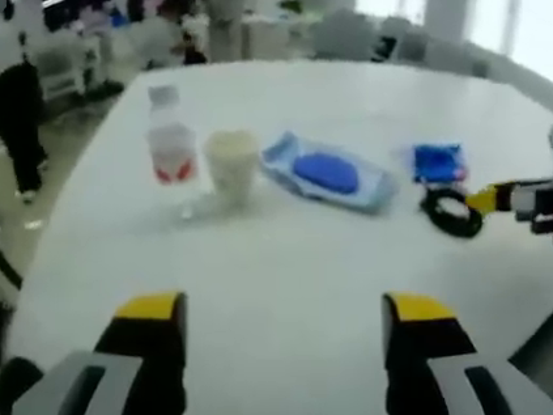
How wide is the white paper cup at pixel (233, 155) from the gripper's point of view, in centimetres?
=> 5.7 centimetres
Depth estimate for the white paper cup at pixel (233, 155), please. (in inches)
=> 12.8 inches
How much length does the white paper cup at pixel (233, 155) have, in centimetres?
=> 10.0 centimetres
